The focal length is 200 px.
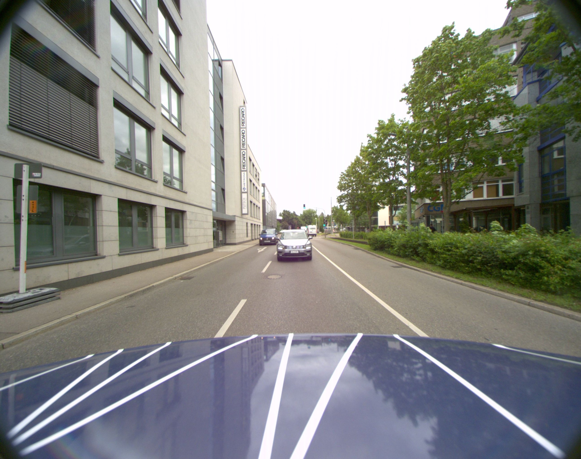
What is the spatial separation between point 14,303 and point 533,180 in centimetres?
2537

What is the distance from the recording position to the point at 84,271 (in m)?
6.02

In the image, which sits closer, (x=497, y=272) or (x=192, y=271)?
(x=497, y=272)

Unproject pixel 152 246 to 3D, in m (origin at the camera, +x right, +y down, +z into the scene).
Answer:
(-6.31, 0.67, 9.23)

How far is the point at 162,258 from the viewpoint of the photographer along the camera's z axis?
9.66 meters

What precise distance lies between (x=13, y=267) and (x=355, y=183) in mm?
32462

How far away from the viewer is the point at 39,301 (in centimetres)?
445

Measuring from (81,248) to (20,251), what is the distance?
203cm

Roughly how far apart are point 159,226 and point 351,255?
36.5ft

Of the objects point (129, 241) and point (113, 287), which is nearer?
point (113, 287)

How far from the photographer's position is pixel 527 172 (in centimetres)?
1462

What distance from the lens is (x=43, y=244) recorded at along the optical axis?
522 centimetres

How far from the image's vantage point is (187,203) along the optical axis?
12207mm

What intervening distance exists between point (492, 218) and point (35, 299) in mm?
31211

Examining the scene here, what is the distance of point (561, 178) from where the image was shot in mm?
12484

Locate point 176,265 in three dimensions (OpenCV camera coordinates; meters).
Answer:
(-5.73, 1.70, 10.17)

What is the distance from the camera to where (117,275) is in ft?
23.4

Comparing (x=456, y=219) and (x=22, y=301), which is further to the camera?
(x=456, y=219)

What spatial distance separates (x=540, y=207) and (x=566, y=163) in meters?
7.98

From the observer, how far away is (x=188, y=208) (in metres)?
12.2

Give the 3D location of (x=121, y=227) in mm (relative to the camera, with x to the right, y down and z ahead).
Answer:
(-6381, -175, 7662)

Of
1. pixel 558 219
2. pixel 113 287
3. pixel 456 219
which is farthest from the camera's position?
pixel 456 219

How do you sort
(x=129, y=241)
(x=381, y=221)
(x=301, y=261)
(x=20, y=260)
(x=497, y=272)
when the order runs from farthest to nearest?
(x=381, y=221) > (x=301, y=261) > (x=129, y=241) > (x=497, y=272) > (x=20, y=260)
